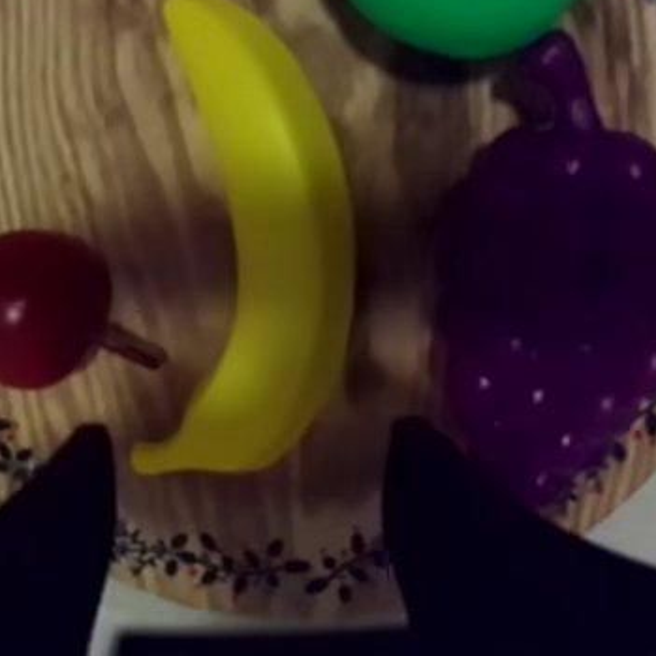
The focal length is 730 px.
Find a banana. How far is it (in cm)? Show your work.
Location: (271, 384)
Edges: (236, 471), (267, 29)
Span in pixels = √((267 - 236)² + (471 - 29)²) = 443 px
Actual span ≈ 13.6 cm
Distance = focal length × actual span / span in pixels = 730 × 13.6 / 443 = 22.4 cm
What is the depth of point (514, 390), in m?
0.181
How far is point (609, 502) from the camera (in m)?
0.218
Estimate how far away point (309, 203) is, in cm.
18.8
